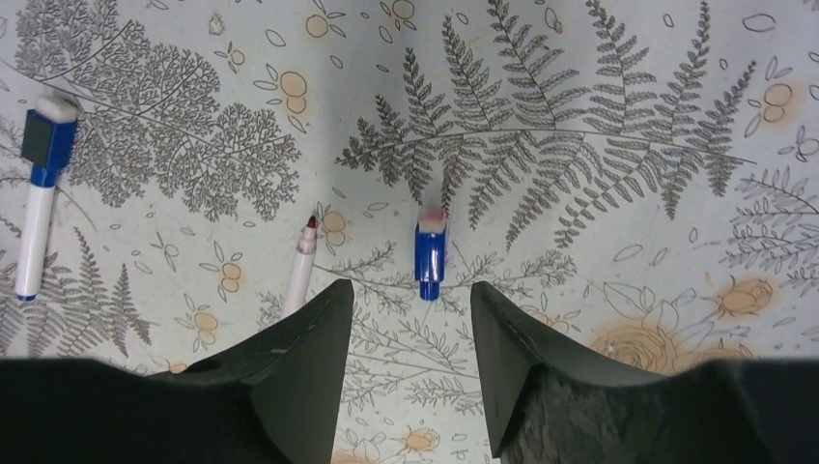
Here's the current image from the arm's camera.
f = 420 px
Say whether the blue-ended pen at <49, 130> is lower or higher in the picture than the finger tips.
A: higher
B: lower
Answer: A: higher
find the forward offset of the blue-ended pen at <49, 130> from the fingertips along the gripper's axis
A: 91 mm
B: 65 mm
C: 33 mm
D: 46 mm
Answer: B: 65 mm
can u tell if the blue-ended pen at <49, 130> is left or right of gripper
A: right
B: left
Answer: B: left
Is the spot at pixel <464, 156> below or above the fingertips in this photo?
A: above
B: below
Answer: A: above
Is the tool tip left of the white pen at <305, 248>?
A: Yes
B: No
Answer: B: No
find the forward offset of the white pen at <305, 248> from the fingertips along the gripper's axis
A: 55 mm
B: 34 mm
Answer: B: 34 mm
